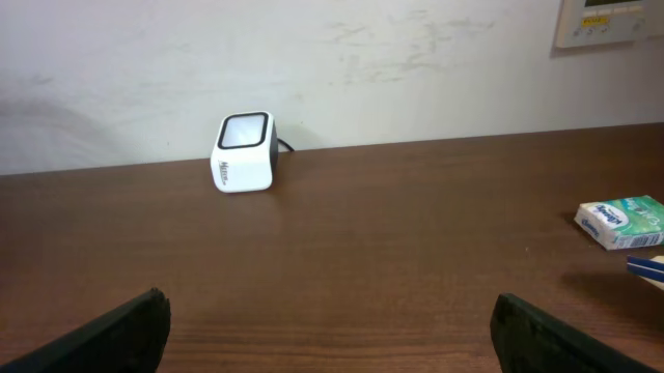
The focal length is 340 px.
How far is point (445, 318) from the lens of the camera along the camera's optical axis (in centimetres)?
28.4

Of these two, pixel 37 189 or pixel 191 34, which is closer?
pixel 191 34

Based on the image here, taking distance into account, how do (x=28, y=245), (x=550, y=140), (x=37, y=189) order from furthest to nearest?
(x=37, y=189), (x=550, y=140), (x=28, y=245)

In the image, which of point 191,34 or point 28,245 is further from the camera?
point 191,34

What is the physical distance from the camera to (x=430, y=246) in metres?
0.366

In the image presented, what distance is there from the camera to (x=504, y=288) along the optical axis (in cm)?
30.5

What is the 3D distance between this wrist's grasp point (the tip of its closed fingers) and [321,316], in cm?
22.1

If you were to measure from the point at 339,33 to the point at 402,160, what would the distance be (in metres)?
0.227

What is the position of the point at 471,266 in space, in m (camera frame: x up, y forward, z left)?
(-0.081, 0.334, -0.142)

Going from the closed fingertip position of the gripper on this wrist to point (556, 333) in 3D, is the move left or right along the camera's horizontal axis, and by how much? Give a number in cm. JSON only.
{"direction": "right", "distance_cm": 4.7}

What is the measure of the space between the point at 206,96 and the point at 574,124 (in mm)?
657

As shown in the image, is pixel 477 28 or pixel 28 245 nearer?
pixel 28 245

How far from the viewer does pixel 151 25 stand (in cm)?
54.2

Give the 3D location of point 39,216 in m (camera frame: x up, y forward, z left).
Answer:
(-0.048, 0.522, 0.453)

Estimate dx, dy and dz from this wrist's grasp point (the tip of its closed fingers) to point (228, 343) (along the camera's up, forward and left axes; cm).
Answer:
(-10.0, 19.1, 8.5)

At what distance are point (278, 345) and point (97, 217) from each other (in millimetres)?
386

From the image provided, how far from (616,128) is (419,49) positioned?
0.374m

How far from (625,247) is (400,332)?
0.800ft

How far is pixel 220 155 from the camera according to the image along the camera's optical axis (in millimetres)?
497

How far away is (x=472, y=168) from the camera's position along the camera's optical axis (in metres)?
0.509

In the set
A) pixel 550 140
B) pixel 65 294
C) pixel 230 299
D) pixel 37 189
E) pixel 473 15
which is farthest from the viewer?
pixel 37 189

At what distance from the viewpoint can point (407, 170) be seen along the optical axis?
52.4cm

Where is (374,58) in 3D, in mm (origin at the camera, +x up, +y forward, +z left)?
(209, 554, -74)

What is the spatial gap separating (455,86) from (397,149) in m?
0.144

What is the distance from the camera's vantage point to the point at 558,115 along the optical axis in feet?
1.931

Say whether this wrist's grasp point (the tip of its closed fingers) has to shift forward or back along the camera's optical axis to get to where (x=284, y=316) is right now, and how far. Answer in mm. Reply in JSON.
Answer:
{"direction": "forward", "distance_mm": 210}

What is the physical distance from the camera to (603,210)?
341 mm
